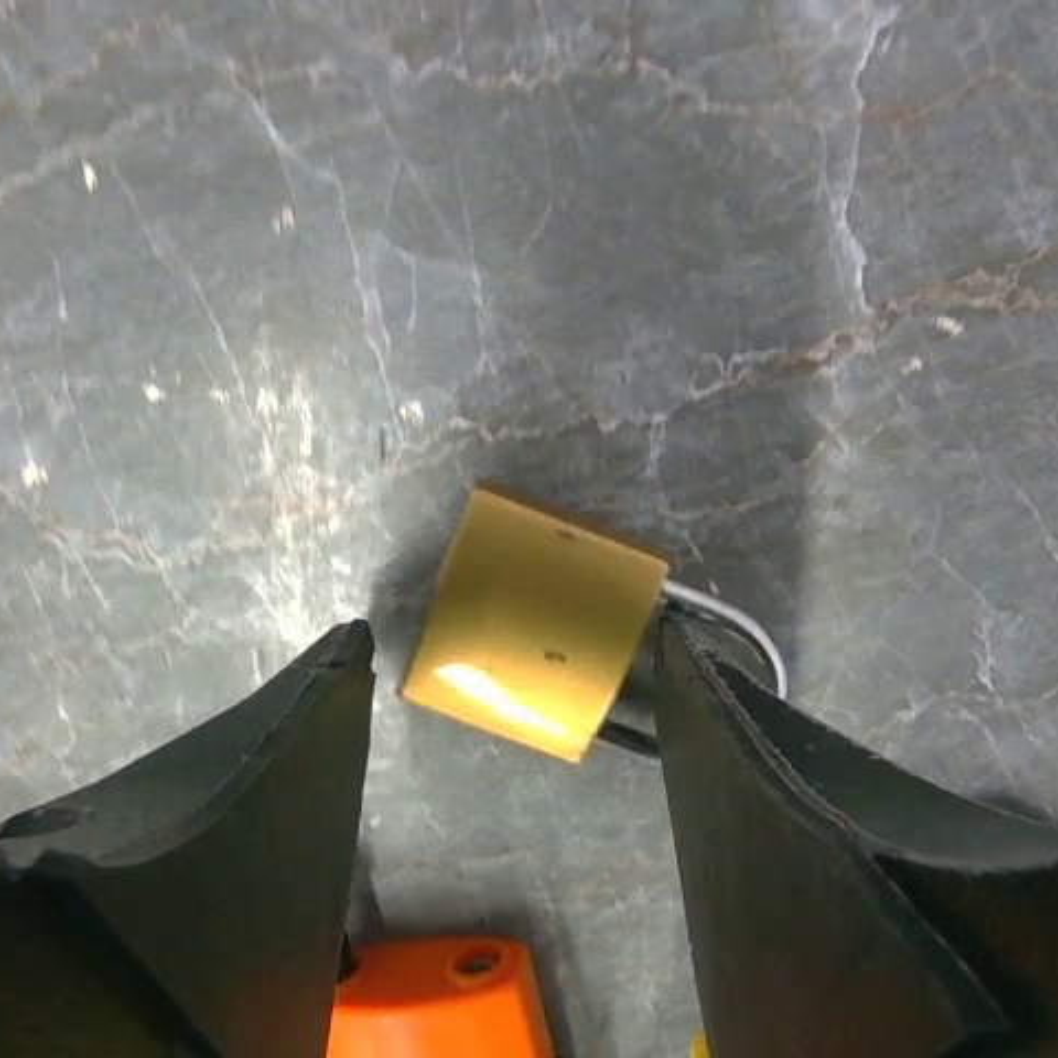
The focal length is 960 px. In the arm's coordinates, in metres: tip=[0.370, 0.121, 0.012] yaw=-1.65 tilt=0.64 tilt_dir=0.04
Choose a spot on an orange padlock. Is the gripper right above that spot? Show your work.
Orange padlock: at (439, 997)
Where the gripper would land: (514, 641)
Gap right in the image ≈ -0.012 m
Gap up in the image ≈ -0.060 m
Image right, in the arm's axes = (cos(yaw), sin(yaw)) = (cos(-1.65), sin(-1.65)) = (-0.079, -0.997)
Image up, in the arm's axes = (-sin(yaw), cos(yaw)) = (0.997, -0.079)
Move = gap right × image right + gap up × image up = -0.012 × (-0.079, -0.997) + (-0.060) × (0.997, -0.079) = (-0.059, 0.017) m
Target = tip + move = (0.370, 0.121) + (-0.059, 0.017) = (0.311, 0.138) m
Length of the move = √((-0.059)² + 0.017²) = 0.061 m
Lined up (within 0.02 m)? 0.061 ≥ 0.02, so no
